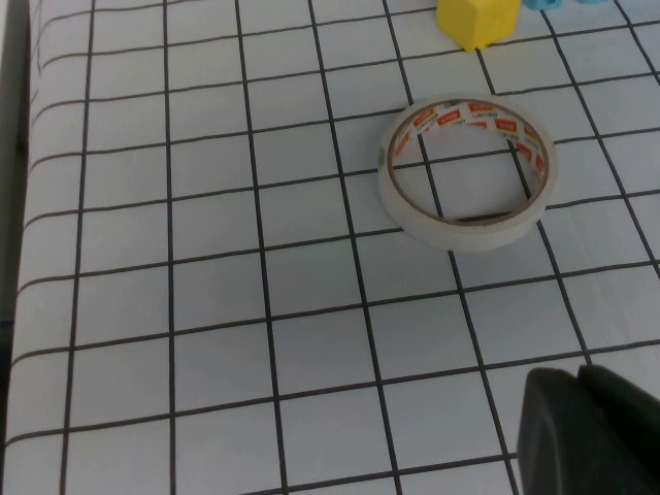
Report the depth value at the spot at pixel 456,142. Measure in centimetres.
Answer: 39.9 centimetres
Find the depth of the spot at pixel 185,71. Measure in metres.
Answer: 0.442 metres
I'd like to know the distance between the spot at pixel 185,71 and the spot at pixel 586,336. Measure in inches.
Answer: 12.3 inches
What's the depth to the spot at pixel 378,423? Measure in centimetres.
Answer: 30.9 centimetres
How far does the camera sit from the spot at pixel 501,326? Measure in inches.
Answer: 13.1 inches
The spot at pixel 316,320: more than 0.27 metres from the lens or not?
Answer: yes
